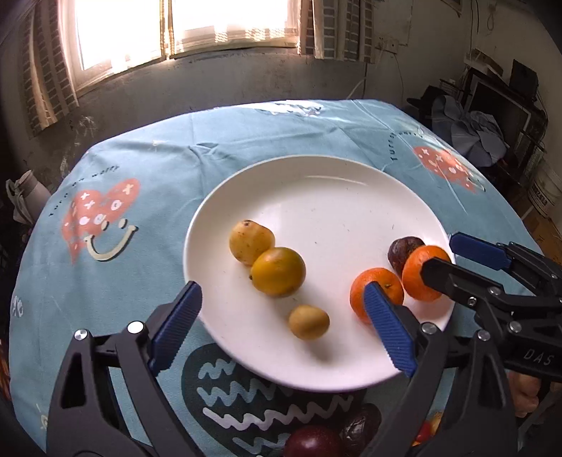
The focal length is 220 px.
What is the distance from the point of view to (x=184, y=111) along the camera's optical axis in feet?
2.591

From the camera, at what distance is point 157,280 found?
176mm

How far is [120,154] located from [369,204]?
43.4 cm

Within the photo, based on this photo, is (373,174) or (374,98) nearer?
(373,174)

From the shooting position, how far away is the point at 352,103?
49.0cm

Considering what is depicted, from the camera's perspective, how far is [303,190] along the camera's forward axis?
251 millimetres

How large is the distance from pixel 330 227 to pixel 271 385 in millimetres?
159

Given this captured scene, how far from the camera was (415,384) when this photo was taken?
4.3cm

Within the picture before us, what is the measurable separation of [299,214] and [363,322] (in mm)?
127

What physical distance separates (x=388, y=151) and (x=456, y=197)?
0.134 metres

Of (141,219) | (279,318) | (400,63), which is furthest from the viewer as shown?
(400,63)

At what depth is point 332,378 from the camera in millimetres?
111

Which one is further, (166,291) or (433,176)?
(433,176)

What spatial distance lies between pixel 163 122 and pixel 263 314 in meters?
0.475

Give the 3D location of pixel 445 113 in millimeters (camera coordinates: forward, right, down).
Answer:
(728, 808, -555)

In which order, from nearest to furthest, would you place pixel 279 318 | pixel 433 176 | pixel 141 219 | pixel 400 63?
pixel 279 318 → pixel 141 219 → pixel 433 176 → pixel 400 63

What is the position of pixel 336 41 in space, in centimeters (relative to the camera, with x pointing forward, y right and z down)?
(55.8, 20.1, -67.4)

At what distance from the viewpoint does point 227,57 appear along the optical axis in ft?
2.190

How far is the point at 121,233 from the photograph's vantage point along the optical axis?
0.201m

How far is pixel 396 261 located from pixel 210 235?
0.174 metres

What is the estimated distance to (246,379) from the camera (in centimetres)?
13.1

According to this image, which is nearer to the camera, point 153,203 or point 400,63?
point 153,203

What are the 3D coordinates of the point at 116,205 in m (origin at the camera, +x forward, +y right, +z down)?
(0.225, -0.215, -0.029)
